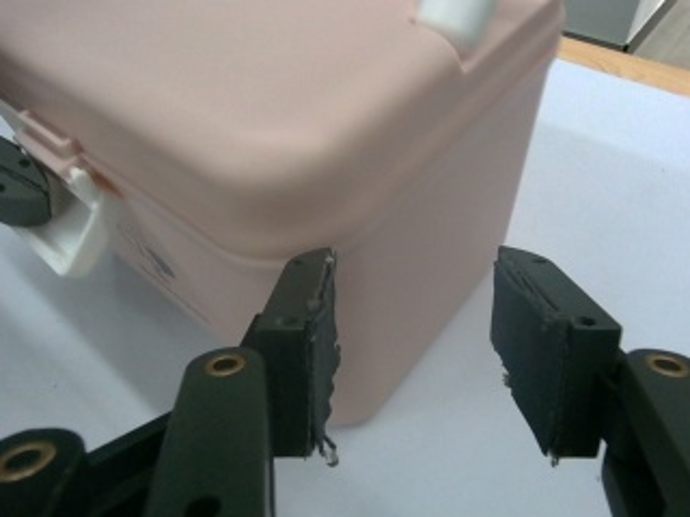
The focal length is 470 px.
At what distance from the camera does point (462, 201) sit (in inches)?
6.67

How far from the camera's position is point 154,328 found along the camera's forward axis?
0.852 ft

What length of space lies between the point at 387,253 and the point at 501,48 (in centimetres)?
7.1

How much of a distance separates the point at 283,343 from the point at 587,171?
296mm

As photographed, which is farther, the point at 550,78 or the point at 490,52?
the point at 550,78

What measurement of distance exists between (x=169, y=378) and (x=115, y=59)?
16.0 centimetres

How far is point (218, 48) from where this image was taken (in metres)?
0.127

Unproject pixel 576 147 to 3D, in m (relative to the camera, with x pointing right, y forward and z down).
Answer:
(0.163, 0.319, -0.078)

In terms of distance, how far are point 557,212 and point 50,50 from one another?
0.260 meters

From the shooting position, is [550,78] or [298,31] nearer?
[298,31]

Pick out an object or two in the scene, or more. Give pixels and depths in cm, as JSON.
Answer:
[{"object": "latch", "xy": [70, 231], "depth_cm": 16.1}]

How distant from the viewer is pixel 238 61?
0.123 metres

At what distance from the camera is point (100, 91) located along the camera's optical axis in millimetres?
125

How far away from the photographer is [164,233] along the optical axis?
0.159 meters

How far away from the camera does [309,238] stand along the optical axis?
9.5 centimetres

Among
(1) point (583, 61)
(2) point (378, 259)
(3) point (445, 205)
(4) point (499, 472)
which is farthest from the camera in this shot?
(1) point (583, 61)

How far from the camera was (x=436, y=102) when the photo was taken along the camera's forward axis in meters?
0.124

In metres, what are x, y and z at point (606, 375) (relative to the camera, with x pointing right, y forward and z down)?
(0.041, 0.070, 0.018)
